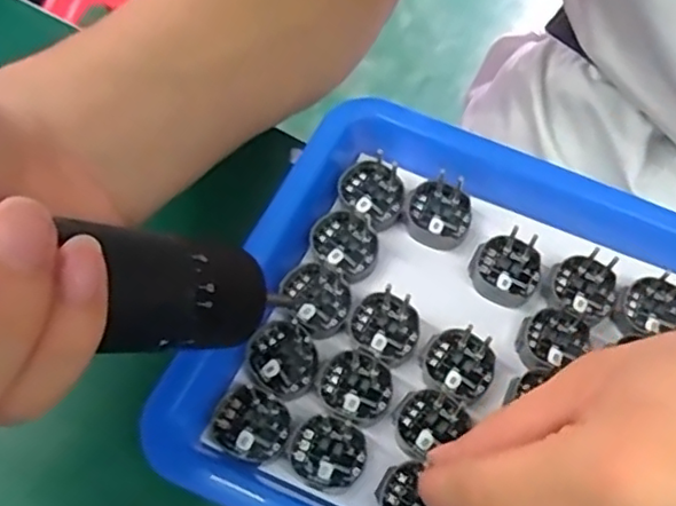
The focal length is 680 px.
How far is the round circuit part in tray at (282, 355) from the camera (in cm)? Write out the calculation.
Opposite edges: (283, 320), (283, 400)
Actual span ≈ 3.0 cm
Span in the image = 400 − 320 = 80 px
Depth = focal length × actual span ÷ span in the image = 680 × 3.0 ÷ 80 = 25.5 cm
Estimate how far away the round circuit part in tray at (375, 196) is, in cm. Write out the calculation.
Opposite edges: (347, 168), (399, 217)
Actual span ≈ 3.0 cm
Span in the image = √((399 − 347)² + (217 − 168)²) = 71 px
Depth = focal length × actual span ÷ span in the image = 680 × 3.0 ÷ 71 = 28.7 cm
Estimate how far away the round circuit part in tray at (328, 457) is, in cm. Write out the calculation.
Opposite edges: (288, 452), (367, 452)
Actual span ≈ 2.8 cm
Span in the image = 367 − 288 = 79 px
Depth = focal length × actual span ÷ span in the image = 680 × 2.8 ÷ 79 = 24.1 cm
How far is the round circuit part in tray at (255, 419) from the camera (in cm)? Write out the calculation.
Opposite edges: (216, 407), (286, 441)
Actual span ≈ 2.8 cm
Span in the image = √((286 − 216)² + (441 − 407)²) = 78 px
Depth = focal length × actual span ÷ span in the image = 680 × 2.8 ÷ 78 = 24.4 cm
